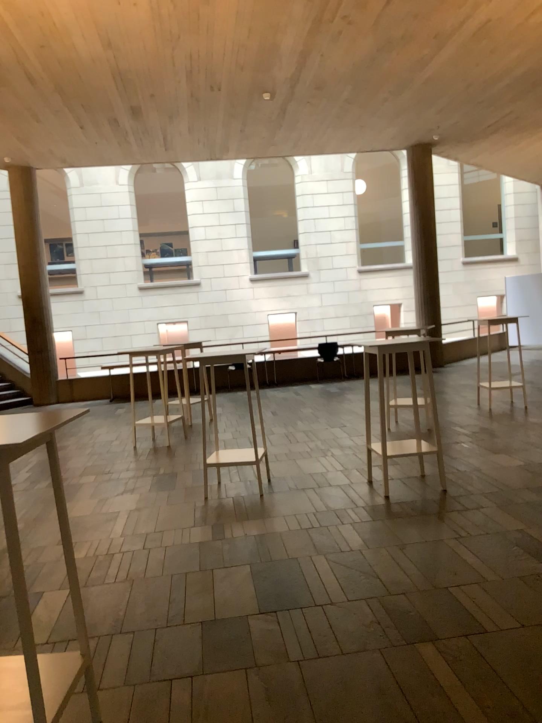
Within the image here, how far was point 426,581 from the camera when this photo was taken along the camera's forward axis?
3.15 meters

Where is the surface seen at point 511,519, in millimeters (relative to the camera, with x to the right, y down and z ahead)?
(1535, 1030, 3883)

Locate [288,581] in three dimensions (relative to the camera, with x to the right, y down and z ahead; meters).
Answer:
(0.09, 1.21, 3.29)

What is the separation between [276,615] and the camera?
293 centimetres

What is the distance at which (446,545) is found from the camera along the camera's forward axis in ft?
11.8

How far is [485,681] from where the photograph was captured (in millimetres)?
2318

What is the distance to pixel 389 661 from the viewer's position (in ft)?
8.17

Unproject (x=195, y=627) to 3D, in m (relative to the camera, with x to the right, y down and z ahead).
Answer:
(-0.37, 1.28, 2.88)

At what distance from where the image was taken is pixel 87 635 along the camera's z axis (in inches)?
112

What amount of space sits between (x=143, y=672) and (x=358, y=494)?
96.7 inches

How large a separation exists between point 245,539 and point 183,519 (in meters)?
0.69

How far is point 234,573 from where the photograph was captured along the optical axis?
136 inches

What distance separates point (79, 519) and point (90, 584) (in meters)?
1.20

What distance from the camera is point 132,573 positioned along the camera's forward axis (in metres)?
3.57

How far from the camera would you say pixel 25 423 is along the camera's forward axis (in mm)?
1928
